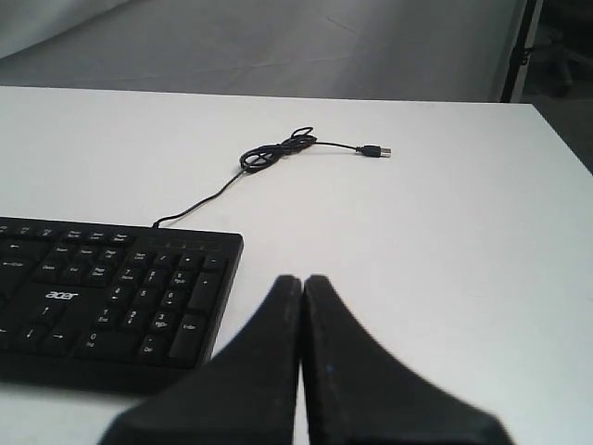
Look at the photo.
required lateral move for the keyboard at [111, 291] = Left.
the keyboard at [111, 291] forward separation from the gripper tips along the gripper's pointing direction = 175 mm.
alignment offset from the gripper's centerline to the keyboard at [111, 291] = Left 126 mm; down 92 mm.
